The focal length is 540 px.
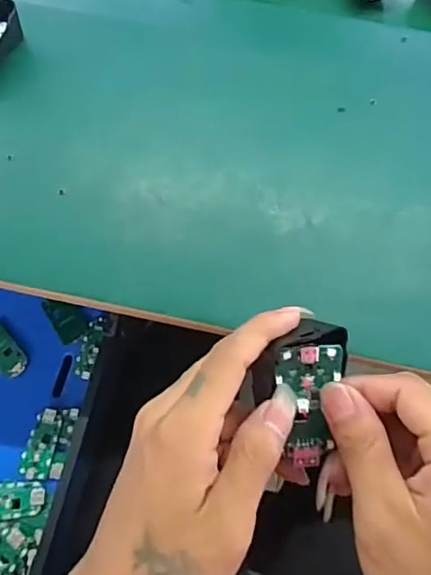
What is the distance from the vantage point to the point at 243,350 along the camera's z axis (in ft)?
0.809

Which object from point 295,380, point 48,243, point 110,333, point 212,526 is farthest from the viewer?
point 110,333

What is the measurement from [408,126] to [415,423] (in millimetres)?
270

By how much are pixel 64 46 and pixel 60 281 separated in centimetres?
20.0

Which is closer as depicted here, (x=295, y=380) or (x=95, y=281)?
(x=295, y=380)

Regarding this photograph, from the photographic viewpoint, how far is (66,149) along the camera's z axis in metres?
0.416

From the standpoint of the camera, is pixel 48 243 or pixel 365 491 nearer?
pixel 365 491

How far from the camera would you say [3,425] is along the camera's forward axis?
1.878 feet

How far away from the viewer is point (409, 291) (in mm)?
405

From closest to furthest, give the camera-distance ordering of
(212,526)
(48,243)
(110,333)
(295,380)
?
(212,526), (295,380), (48,243), (110,333)

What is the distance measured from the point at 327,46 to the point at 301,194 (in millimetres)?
151

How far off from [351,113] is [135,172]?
7.27 inches

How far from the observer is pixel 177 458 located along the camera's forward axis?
23.3 cm

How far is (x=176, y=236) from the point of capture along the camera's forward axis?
412mm

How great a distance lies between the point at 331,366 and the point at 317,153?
0.217m

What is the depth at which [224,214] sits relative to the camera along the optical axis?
0.412 metres

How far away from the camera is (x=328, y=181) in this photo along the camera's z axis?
0.419m

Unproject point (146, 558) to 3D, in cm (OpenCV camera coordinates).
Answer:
(-2.8, 10.5, 23.1)

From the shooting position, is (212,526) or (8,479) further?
(8,479)

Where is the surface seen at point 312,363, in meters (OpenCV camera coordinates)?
(0.045, 0.034, 0.260)

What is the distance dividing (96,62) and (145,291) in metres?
0.195

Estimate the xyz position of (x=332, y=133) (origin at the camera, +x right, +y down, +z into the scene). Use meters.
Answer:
(0.096, -0.126, 0.428)

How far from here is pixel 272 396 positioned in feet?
0.853
